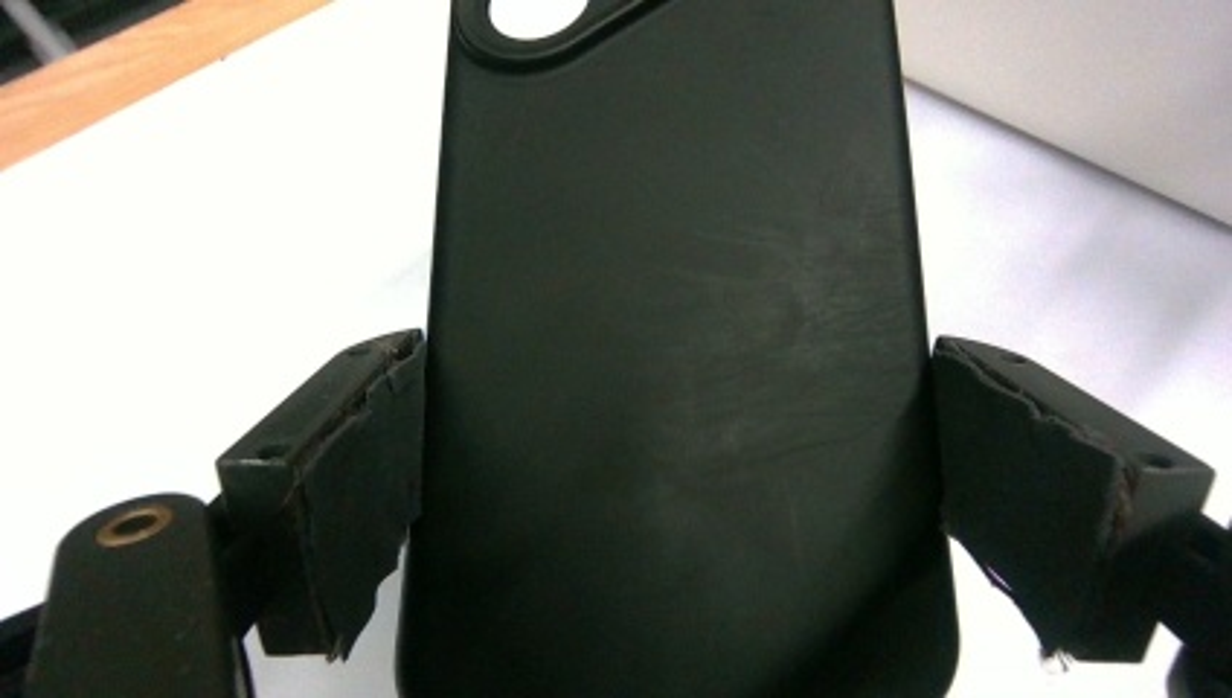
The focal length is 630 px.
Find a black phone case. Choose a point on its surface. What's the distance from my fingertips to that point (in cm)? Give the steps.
Where the fingertips would meet: at (669, 392), depth ≈ 11.4 cm
Black phone case: at (678, 542), depth ≈ 8.9 cm
Ahead = object depth − fingertip depth = 8.9 − 11.4 = -2.5 cm
Right of the fingertips ≈ -0.1 cm
Down from the fingertips ≈ 2.0 cm
Straight-line distance = √(ahead² + right² + down²) = √((-2.5)² + (-0.1)² + 2.0²) = 3.2 cm
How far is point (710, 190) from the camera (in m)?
0.099
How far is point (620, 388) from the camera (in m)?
0.094
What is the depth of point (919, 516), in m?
0.089
